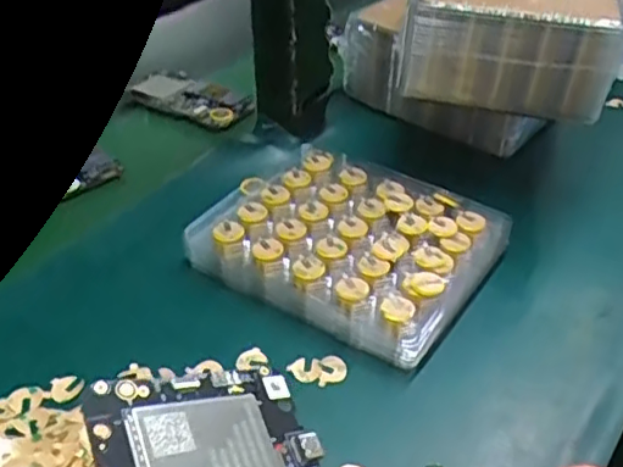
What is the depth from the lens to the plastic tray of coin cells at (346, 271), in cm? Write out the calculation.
Edges: (231, 190), (467, 303)
Physical span across the view: about 17.6 cm
Span in pixels = sqrt((467 - 231)^2 + (303 - 190)^2) = 262 px
Focal length: about 690 px
Distance from the camera = focal length * physical span / span in pixels = 690 * 17.6 / 262 = 46.4 cm
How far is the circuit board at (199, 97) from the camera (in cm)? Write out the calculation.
Edges: (138, 82), (244, 118)
Physical span across the view: about 10.4 cm
Span in pixels = sqrt((244 - 138)^2 + (118 - 82)^2) = 112 px
Distance from the camera = focal length * physical span / span in pixels = 690 * 10.4 / 112 = 64.1 cm
